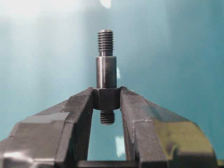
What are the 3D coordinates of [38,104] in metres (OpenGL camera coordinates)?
(-0.080, -0.018, -0.250)

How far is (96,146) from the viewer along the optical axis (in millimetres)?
246

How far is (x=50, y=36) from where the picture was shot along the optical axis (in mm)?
249

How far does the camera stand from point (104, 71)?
0.157 m

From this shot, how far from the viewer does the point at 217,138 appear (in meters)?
0.239

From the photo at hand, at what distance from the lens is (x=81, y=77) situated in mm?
246

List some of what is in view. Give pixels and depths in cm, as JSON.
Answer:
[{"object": "dark stepped shaft", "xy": [105, 71], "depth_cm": 15.7}]

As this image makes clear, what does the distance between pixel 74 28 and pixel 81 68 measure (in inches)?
1.75

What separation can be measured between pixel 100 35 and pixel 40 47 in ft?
0.380

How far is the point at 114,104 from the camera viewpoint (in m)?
0.156

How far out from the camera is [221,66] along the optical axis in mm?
233

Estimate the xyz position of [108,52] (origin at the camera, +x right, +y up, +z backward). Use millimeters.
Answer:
(-2, 24, -159)

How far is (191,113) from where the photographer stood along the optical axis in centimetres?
23.9
